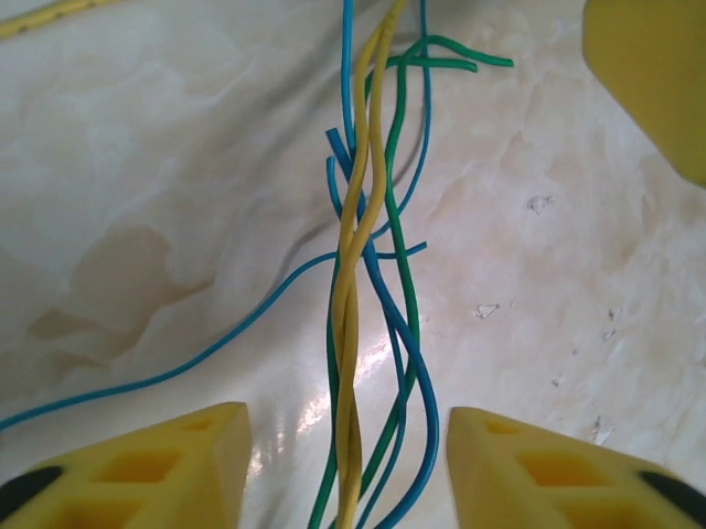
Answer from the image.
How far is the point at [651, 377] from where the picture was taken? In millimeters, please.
220 mm
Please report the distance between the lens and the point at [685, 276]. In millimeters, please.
231 mm
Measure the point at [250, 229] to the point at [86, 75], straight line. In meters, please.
0.057 m
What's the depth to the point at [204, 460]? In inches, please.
2.7 in
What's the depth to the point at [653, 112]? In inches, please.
3.0 in
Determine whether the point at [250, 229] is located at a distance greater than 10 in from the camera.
no
